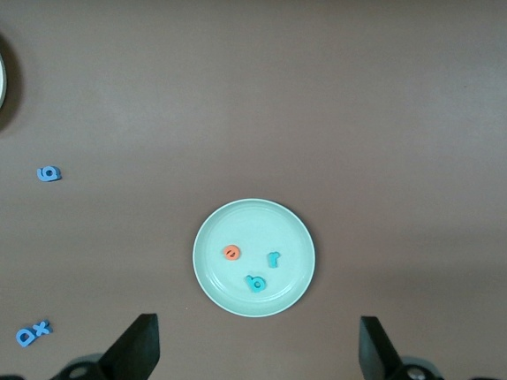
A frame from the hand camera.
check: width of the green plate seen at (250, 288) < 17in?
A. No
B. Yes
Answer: B.
